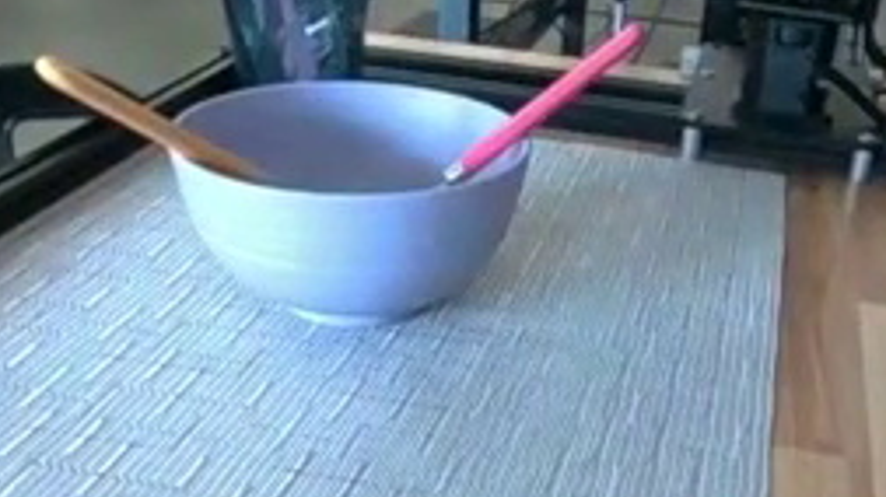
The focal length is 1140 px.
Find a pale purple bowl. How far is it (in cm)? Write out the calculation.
Position in the image: (330, 239)
Endpoints: (183, 201), (516, 201)
Size in the image = 516 - 183 = 333 px
True size ≈ 13.2 cm
Distance = focal length × true size / size in the image = 1140 × 13.2 / 333 = 45.2 cm
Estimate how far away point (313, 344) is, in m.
0.476
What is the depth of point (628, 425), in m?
0.441
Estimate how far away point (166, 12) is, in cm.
417.6
